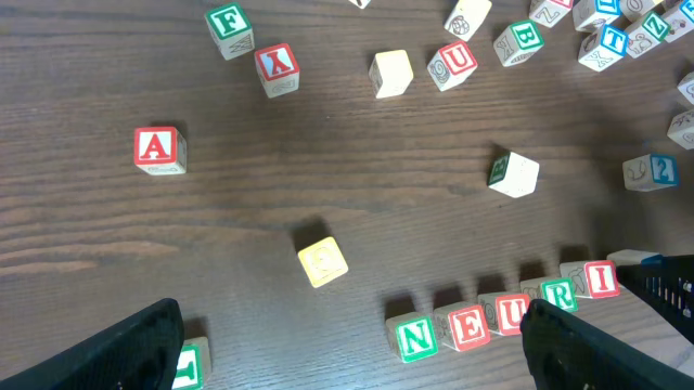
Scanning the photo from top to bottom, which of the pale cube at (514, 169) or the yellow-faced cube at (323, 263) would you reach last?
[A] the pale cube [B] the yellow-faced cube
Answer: [B] the yellow-faced cube
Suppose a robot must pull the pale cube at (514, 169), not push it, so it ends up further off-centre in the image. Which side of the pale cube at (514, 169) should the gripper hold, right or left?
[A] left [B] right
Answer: [B] right
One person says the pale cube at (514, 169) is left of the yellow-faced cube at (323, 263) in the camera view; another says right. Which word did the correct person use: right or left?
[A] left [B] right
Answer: [B] right
